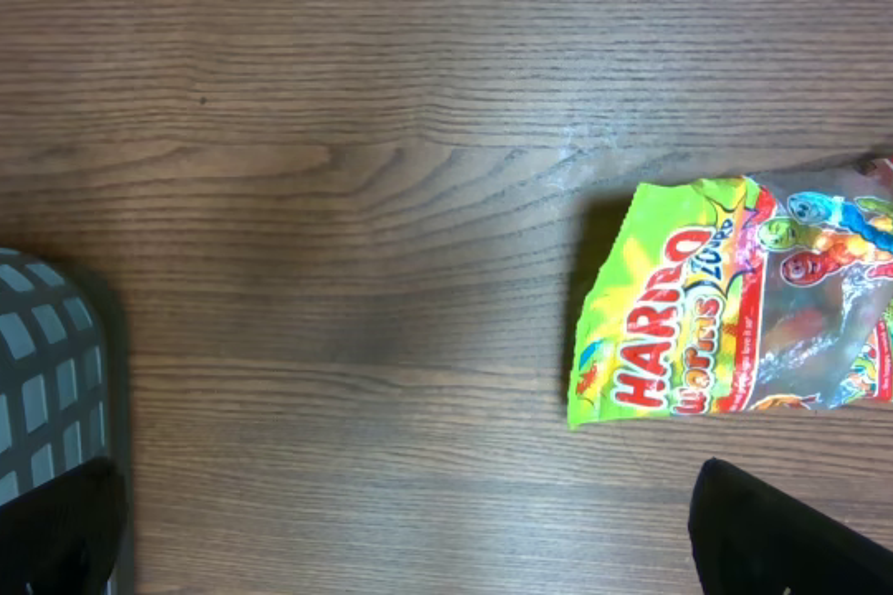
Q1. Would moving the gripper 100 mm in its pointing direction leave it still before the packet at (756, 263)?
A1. yes

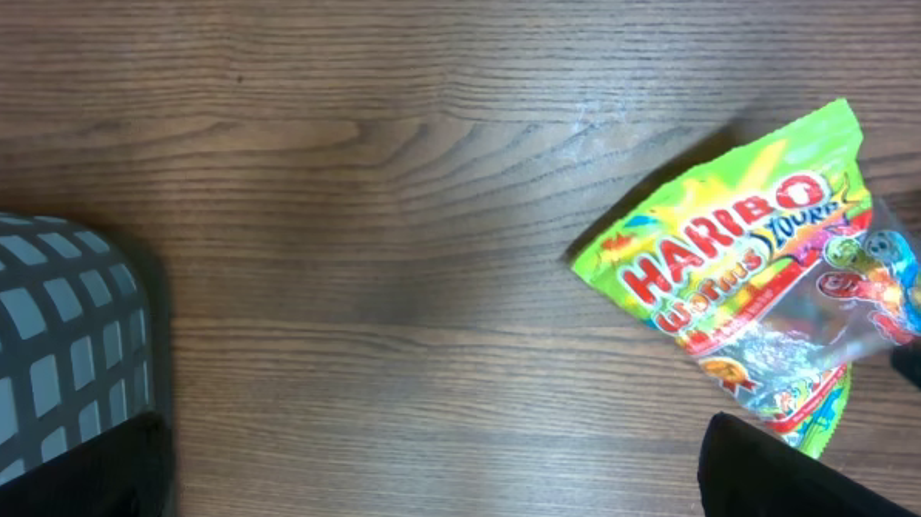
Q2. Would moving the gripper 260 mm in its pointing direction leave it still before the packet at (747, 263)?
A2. no

